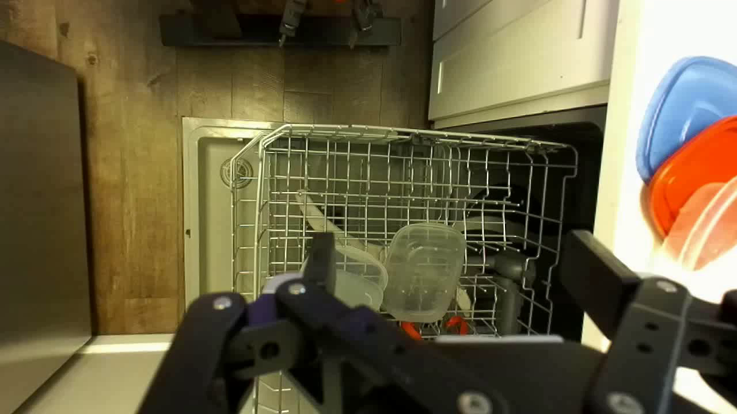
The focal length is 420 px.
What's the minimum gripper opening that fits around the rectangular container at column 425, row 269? Approx. 0.141 m.
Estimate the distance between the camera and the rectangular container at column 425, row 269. Approx. 0.761 m.
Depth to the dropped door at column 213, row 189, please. Approx. 1.115 m.
